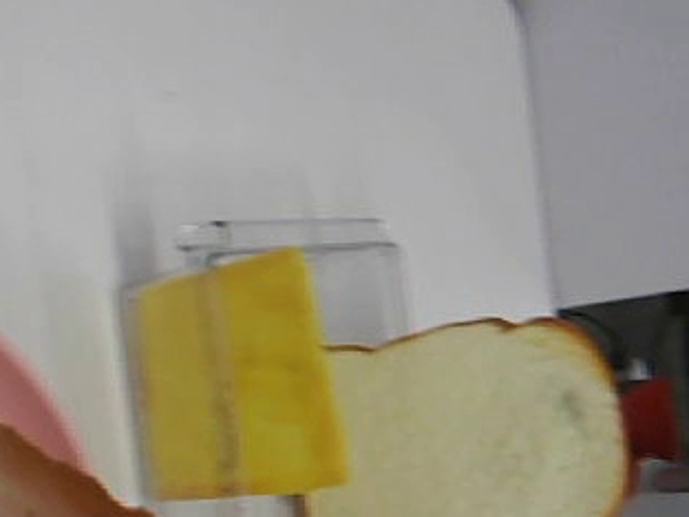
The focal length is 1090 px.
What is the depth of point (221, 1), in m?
0.462
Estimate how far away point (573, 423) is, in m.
0.434
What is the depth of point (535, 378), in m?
0.435
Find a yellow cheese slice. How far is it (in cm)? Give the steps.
Position in the image: (237, 385)
Edges: (209, 269), (255, 494)
Span in the image = √((255 - 209)² + (494 - 269)²) = 230 px
Physical span ≈ 7.8 cm
Distance = focal length · physical span / span in the image = 1090 · 7.8 / 230 = 37.0 cm
